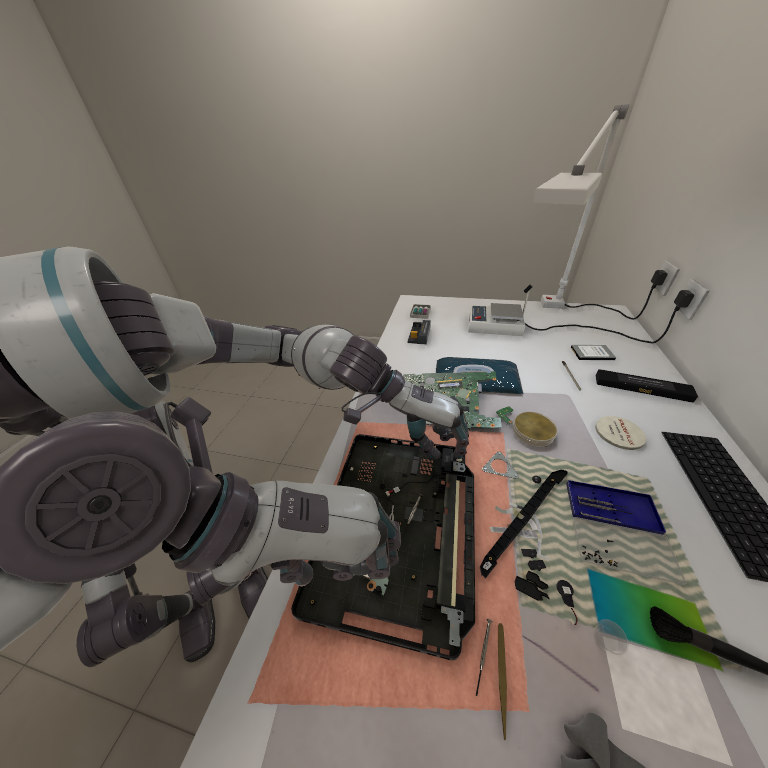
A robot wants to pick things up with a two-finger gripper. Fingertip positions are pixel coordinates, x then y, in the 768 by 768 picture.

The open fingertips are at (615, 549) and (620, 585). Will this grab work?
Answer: Yes

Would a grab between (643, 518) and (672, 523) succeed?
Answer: Yes

